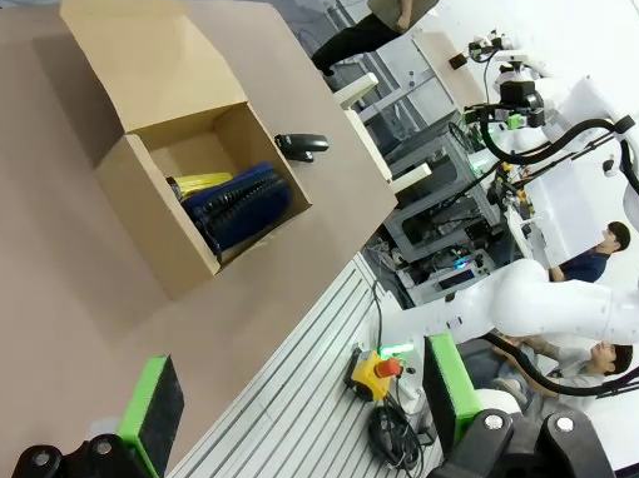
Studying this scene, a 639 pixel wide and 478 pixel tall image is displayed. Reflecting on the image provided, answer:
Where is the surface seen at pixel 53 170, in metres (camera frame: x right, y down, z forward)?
(-0.297, -0.075, 0.444)

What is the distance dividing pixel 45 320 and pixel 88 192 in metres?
0.16

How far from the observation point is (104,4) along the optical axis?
0.48 meters

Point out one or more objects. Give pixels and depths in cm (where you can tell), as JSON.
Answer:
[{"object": "pouch", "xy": [243, 208], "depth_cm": 54.0}, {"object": "box", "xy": [162, 233], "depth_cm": 47.1}, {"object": "yellow utility knife", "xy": [199, 184]}]

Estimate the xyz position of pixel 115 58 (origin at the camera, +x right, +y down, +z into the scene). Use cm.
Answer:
(-23.6, -21.1, 46.5)

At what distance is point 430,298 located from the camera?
2987 mm

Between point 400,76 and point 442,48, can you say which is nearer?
point 442,48

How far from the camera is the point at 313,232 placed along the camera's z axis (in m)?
0.79

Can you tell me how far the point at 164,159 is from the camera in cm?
58.5

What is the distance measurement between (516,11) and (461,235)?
2.20 meters

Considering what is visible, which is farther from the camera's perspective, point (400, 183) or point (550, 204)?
point (550, 204)

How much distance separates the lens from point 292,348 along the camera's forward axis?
2.680 ft

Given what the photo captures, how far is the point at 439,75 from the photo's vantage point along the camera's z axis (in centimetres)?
221.5

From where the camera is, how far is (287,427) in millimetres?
732

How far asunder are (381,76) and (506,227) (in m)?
2.07

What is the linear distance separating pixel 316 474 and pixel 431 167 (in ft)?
7.18

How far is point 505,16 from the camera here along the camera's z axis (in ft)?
11.16
